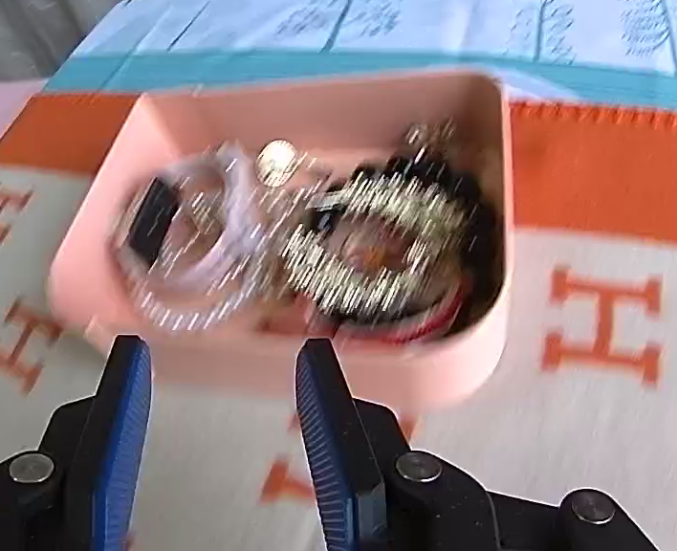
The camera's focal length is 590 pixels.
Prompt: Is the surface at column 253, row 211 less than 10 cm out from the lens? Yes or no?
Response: no

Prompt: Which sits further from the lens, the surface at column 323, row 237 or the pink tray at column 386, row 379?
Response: My answer is the surface at column 323, row 237.

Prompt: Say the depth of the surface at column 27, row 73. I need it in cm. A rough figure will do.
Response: Depth: 141 cm.

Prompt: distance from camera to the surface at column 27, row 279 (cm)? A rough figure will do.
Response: 29 cm or so.

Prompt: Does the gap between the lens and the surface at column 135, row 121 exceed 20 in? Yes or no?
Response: no

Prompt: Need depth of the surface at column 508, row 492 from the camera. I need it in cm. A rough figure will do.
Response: I'd say 18 cm.

